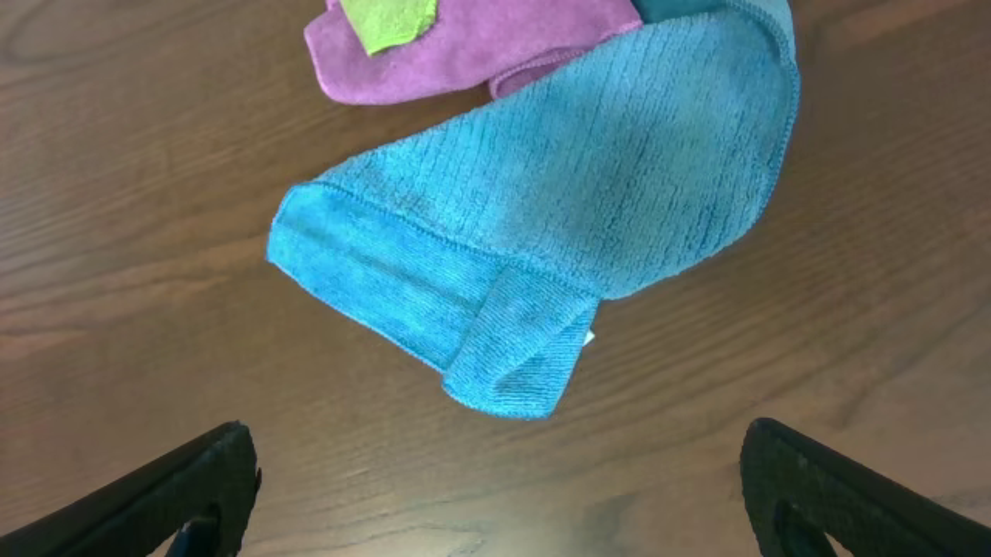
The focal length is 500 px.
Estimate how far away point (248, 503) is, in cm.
9.6
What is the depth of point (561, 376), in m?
0.247
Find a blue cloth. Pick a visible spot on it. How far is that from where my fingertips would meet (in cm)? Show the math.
Where the fingertips would meet: pixel (489, 460), depth ≈ 9.5 cm
Blue cloth: pixel (507, 218), depth ≈ 26.6 cm
Ahead = object depth − fingertip depth = 26.6 − 9.5 = 17.1 cm
Right of the fingertips ≈ 0.9 cm
Down from the fingertips ≈ -6.5 cm
Distance = √(ahead² + right² + down²) = √(17.1² + 0.9² + (-6.5)²) = 18.3 cm
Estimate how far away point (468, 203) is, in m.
0.275
